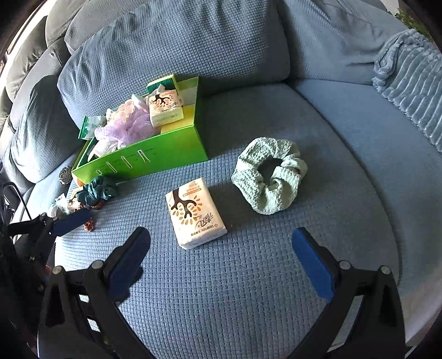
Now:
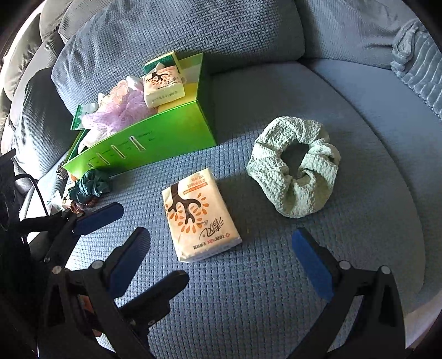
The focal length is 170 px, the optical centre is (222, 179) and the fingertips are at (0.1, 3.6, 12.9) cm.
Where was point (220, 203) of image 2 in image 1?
[211, 203]
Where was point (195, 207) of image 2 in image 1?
[192, 205]
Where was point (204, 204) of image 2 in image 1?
[198, 203]
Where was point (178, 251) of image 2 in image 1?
[179, 238]
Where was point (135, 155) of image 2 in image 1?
[140, 166]
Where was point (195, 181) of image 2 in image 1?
[192, 187]
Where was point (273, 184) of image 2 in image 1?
[250, 189]
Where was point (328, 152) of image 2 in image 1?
[294, 165]
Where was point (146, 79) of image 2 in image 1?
[151, 100]
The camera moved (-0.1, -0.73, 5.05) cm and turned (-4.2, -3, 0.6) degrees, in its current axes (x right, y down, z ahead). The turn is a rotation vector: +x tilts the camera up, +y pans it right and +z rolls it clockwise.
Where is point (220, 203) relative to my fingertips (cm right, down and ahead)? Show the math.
Same point in image 1: (211, 203)
Lens distortion: small
Without the rotation = (211, 203) rotated by (4.2, 3, -0.6) degrees = (220, 190)
Parallax in y = 190 - 203 = -13 px
Pixels from centre = 190 - 179 = 11 px
Depth = (focal length * move down - pixels from centre * move ahead) / parallax = (170 * (-0.73) - 11 * 5.05) / (-13) = (-124.1 - 55.55) / (-13) = -179.65 / (-13) = 13.8 cm
Right of the camera = (x - centre x) * depth / focal length = (220 - 222) * 13.8 / 170 = -0.2 cm
Down from the camera = (y - centre y) * depth / focal length = (203 - 179) * 13.8 / 170 = 1.9 cm
From the fingertips = (right, down, depth) - fingertips = (-0.2, 1.9, 13.8) - (0.1, 3.6, 12.9) = (-0.3, -1.7, 0.9) cm
Would closing now pinch that exact spot? maybe
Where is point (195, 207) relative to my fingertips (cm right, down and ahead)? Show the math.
Same point in image 1: (192, 205)
Lens distortion: too large to triangulate
Estimated depth ~ 13.9 cm
Right of the camera = (x - centre x) * depth / focal length = (195 - 222) * 13.9 / 170 = -2.2 cm
Down from the camera = (y - centre y) * depth / focal length = (207 - 179) * 13.9 / 170 = 2.3 cm
From the fingertips = (right, down, depth) - fingertips = (-2.2, 2.3, 13.9) - (0.1, 3.6, 12.9) = (-2.3, -1.3, 1.0) cm
Would closing now pinch that exact spot? maybe
